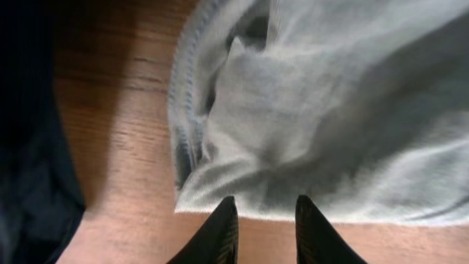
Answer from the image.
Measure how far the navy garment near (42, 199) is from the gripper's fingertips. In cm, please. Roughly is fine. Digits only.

8

